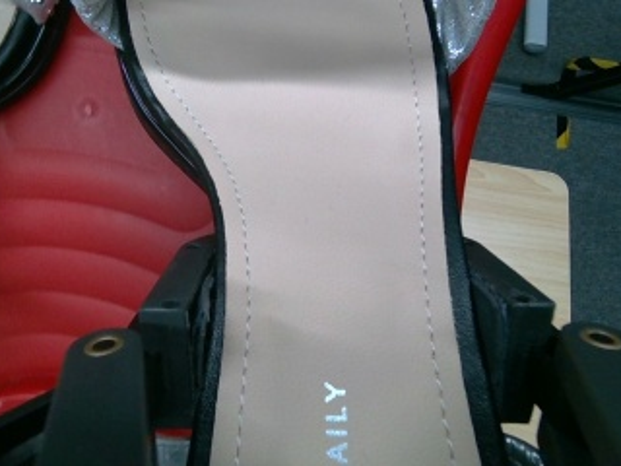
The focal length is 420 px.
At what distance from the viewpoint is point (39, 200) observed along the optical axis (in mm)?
152

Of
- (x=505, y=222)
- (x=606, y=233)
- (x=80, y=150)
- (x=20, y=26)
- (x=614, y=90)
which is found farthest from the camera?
(x=614, y=90)

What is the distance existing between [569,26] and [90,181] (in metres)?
1.86

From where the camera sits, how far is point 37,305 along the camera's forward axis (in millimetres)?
160

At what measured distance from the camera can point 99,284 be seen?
15.7 cm

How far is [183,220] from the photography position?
5.92 inches

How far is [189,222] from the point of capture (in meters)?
0.15

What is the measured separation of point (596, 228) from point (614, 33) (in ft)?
2.52

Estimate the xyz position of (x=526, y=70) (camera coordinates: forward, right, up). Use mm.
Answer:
(1469, 739, 556)

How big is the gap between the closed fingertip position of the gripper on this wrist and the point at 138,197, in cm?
7.8

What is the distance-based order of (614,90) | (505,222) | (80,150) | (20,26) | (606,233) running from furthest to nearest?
(614,90)
(606,233)
(505,222)
(80,150)
(20,26)

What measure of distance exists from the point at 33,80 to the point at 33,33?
16 mm

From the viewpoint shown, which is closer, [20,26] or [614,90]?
[20,26]

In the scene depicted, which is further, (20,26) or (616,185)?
(616,185)

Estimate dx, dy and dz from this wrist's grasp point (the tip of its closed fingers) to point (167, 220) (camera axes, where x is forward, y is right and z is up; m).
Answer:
(0.038, -0.056, 0.011)

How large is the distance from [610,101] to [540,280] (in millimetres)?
1257

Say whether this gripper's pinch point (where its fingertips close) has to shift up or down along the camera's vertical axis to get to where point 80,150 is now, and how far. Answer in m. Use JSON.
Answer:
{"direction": "up", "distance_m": 0.036}

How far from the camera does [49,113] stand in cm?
14.4

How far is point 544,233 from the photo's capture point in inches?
21.27

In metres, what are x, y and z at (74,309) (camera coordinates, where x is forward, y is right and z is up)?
(0.159, -0.092, -0.030)

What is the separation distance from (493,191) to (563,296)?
0.494 ft

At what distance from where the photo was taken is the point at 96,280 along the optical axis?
157 millimetres

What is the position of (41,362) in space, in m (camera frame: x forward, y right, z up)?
(0.161, -0.107, -0.051)

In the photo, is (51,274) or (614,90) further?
(614,90)

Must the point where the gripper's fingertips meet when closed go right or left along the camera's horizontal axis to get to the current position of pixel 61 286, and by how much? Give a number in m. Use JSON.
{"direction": "left", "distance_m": 0.100}

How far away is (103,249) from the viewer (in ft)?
0.51
